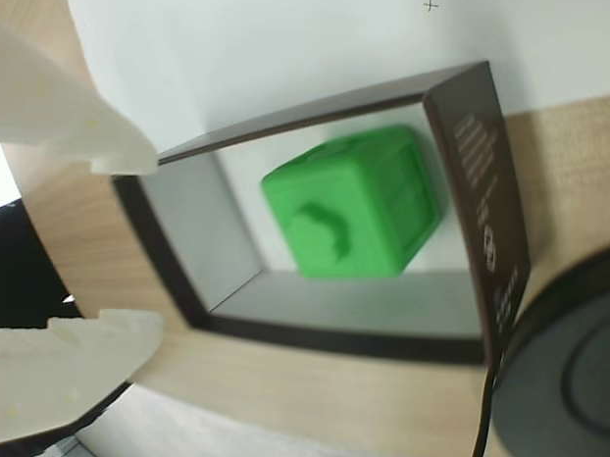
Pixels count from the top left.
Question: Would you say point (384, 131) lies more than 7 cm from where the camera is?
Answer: yep

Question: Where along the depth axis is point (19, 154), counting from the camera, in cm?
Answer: Around 42.2 cm.

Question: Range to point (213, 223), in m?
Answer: Roughly 0.231 m from the viewpoint.

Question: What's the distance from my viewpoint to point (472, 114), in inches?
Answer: Roughly 4.5 in from the viewpoint.

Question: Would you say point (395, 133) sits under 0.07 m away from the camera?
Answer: nope

